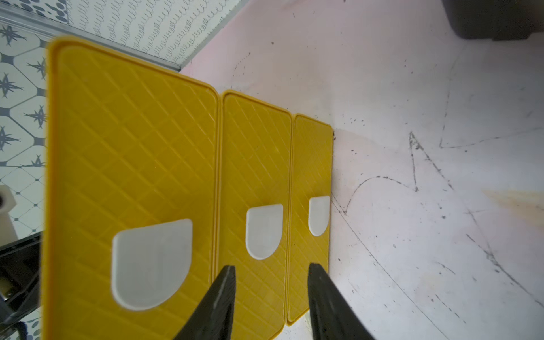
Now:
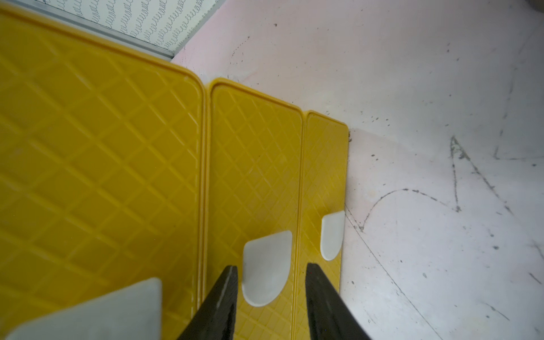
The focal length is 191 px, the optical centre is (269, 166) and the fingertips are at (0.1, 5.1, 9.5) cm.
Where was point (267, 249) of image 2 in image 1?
[264, 216]
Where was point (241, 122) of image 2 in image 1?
[244, 121]
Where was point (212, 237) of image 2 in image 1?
[223, 203]
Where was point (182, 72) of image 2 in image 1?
[205, 86]
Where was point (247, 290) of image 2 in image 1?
[249, 245]
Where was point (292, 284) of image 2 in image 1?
[285, 251]
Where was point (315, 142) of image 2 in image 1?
[302, 138]
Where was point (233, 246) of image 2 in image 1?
[238, 212]
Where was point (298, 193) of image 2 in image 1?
[288, 177]
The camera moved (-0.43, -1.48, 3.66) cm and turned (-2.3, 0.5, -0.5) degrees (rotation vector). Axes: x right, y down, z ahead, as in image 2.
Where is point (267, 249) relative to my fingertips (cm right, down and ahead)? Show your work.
Same point in image 1: (264, 216)
Lens distortion: small
Without the rotation = (264, 216) rotated by (2.3, -0.5, 0.5) degrees = (262, 208)
Parallax in y = 208 - 249 = -41 px
Pixels from centre = 208 - 166 = 42 px
Depth = (focal length × move down - pixels from centre × move ahead) / parallax = (191 × (-1.48) - 42 × 3.66) / (-41) = (-282.68 - 153.72) / (-41) = -436.4 / (-41) = 10.6 cm
Right of the camera ≈ -0.1 cm
Down from the camera ≈ 4.3 cm
From the fingertips = (right, down, depth) - fingertips = (-0.1, 4.3, 10.6) - (0.1, 5.1, 9.5) = (-0.2, -0.8, 1.1) cm
Would the fingertips close on that exact spot? maybe
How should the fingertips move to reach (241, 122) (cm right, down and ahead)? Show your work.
Same point in image 1: (244, 121)
Lens distortion: small, but non-square pixels can throw off triangulation
Depth ≈ 9.9 cm
Right of the camera ≈ -1.5 cm
Down from the camera ≈ -2.1 cm
From the fingertips = (right, down, depth) - fingertips = (-1.5, -2.1, 9.9) - (0.1, 5.1, 9.5) = (-1.6, -7.2, 0.4) cm
Would the fingertips close on that exact spot? no
